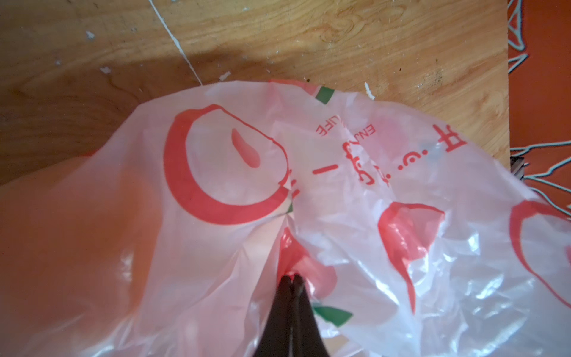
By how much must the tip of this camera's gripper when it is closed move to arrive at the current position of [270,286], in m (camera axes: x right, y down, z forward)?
(-0.008, -0.001, -0.002)

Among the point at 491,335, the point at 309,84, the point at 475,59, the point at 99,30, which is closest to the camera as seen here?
the point at 491,335

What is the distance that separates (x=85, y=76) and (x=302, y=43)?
157 mm

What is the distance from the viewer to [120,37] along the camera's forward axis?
0.405 feet

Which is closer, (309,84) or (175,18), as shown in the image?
(175,18)

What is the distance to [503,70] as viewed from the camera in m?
0.383

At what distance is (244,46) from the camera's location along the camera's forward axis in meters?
0.157

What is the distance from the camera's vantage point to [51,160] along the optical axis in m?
0.116

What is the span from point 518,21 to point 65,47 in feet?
2.336

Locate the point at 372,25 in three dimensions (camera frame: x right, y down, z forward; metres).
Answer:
(0.092, -0.150, 0.216)

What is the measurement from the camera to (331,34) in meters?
0.193

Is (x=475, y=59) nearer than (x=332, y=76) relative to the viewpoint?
No

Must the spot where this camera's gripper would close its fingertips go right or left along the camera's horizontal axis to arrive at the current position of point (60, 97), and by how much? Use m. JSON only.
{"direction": "left", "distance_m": 0.131}

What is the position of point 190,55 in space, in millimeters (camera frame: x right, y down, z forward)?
(-69, -78, 141)

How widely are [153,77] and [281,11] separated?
0.372 ft

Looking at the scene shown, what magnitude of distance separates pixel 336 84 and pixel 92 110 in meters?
0.193

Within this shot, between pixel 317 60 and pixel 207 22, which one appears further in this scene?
pixel 317 60

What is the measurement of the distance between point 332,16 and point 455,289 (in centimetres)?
22.0

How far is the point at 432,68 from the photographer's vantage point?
27.6cm

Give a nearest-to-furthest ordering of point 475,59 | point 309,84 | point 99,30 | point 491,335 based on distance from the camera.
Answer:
1. point 491,335
2. point 99,30
3. point 309,84
4. point 475,59

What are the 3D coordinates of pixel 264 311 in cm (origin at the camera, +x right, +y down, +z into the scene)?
(-1.1, 5.9, 9.1)

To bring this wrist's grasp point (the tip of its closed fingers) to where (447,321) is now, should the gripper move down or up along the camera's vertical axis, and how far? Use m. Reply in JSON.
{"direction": "down", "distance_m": 0.019}

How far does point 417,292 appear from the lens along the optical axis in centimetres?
9.7

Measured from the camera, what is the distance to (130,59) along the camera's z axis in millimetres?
127

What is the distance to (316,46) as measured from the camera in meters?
0.187

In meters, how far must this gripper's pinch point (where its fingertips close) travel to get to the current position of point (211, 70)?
0.145

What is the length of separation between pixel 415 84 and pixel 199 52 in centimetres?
26.3
